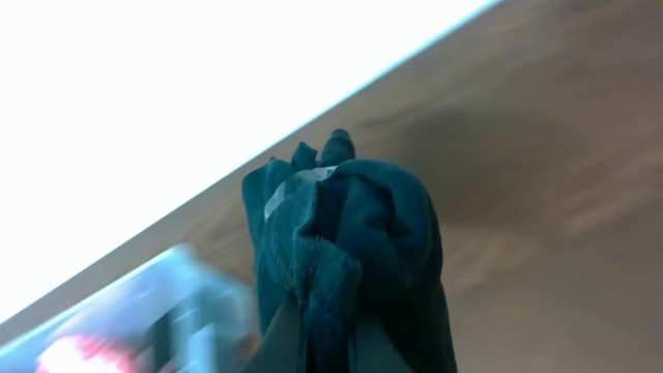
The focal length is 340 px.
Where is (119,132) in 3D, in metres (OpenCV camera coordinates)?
(-0.305, -0.077, 0.487)

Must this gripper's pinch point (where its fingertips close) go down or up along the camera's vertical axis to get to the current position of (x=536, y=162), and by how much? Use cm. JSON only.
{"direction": "up", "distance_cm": 6.1}

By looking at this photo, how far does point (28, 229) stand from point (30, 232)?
0.01 metres

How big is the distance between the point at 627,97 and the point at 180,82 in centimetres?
54.2

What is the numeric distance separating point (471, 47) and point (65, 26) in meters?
0.52

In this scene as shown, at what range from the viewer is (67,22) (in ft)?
1.21

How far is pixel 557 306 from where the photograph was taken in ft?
1.03

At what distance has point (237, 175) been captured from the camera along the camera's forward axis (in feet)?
1.98

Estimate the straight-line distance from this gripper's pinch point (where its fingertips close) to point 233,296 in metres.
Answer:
0.37

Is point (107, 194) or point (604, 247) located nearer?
point (604, 247)

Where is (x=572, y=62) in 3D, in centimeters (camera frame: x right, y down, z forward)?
(30.3, -15.2, 41.3)

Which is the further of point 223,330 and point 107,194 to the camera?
point 107,194

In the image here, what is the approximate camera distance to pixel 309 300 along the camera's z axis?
0.08m

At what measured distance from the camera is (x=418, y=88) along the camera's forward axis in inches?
19.85

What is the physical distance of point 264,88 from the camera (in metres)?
0.50

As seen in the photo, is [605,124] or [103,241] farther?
[103,241]

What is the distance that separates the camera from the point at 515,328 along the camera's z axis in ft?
1.06

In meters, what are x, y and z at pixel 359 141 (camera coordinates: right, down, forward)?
(0.048, -0.066, 0.510)

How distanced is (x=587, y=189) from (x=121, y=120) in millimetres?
586

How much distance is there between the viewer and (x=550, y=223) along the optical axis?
347 millimetres

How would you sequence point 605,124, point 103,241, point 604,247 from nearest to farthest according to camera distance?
point 604,247 → point 605,124 → point 103,241

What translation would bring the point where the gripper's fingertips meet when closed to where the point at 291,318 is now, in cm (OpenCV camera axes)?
(-0.8, -0.5, -1.9)

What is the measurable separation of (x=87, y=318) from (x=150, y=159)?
0.795 feet

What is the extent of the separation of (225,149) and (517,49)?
466mm

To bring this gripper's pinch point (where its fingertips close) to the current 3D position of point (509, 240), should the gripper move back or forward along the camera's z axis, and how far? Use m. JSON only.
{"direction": "forward", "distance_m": 0.263}

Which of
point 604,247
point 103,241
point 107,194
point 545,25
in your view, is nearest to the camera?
point 604,247

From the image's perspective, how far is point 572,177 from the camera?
35.7 centimetres
